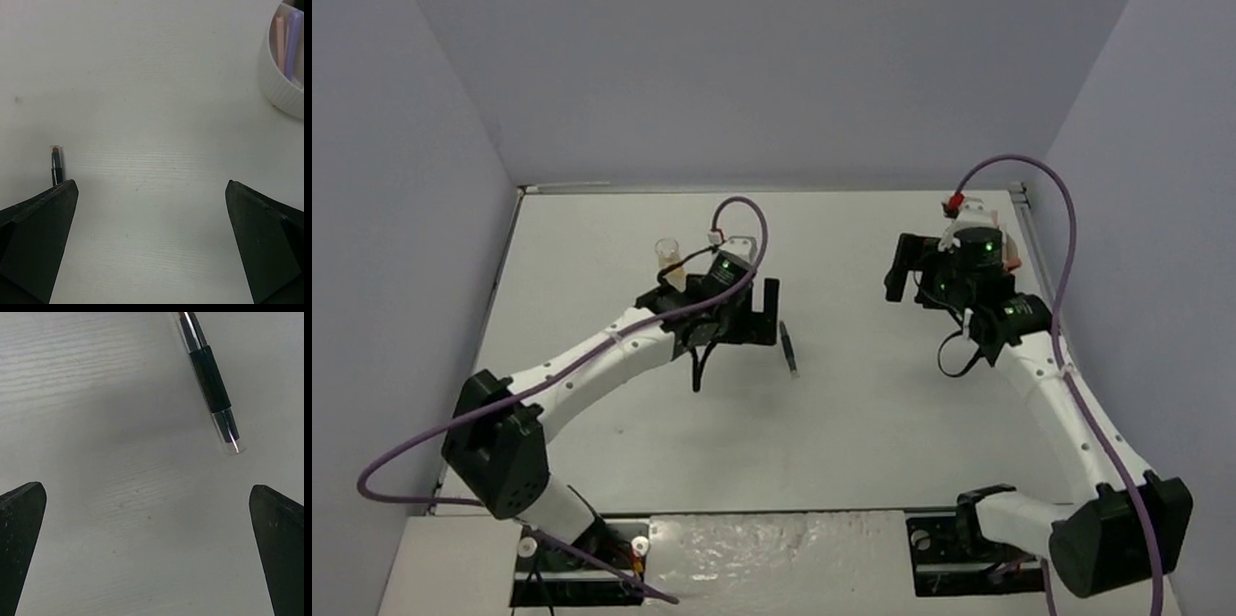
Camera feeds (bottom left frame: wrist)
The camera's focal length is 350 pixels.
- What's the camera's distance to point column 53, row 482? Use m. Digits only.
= 0.267
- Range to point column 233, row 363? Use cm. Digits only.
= 26.6
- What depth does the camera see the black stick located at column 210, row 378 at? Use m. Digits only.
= 0.256
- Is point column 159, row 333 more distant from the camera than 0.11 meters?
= yes
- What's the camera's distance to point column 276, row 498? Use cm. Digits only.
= 12.2
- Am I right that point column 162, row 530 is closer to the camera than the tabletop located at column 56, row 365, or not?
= no
